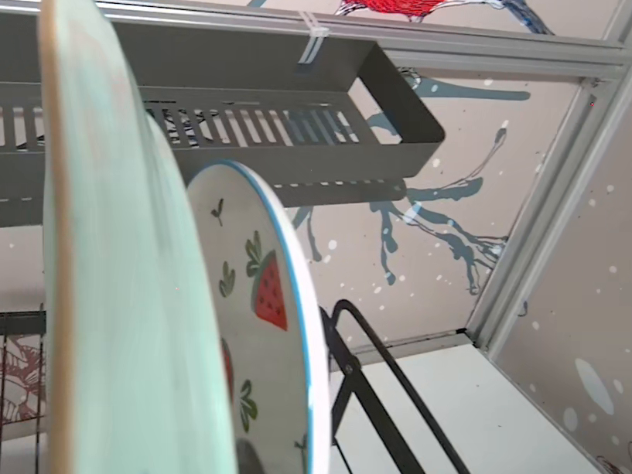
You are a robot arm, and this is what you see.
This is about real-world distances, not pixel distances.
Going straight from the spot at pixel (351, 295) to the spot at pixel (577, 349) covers 31 centimetres.
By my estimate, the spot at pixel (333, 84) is 49 centimetres from the camera.
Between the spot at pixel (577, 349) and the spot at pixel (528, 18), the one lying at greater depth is the spot at pixel (577, 349).
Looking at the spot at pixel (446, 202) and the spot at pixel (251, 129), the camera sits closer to the spot at pixel (251, 129).
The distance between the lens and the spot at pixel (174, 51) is 38 centimetres.
